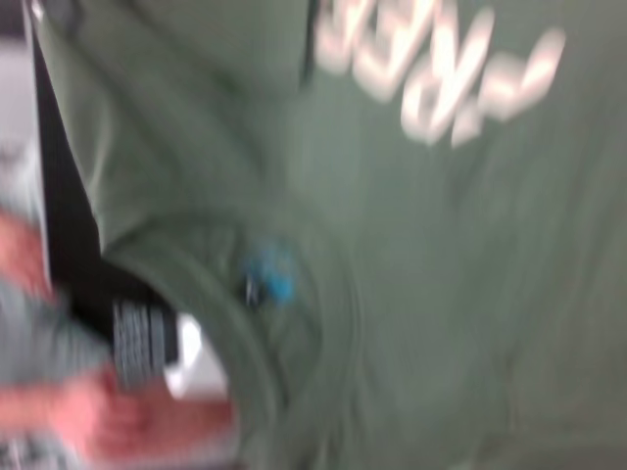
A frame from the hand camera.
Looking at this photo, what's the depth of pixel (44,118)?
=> Approximately 67.3cm.
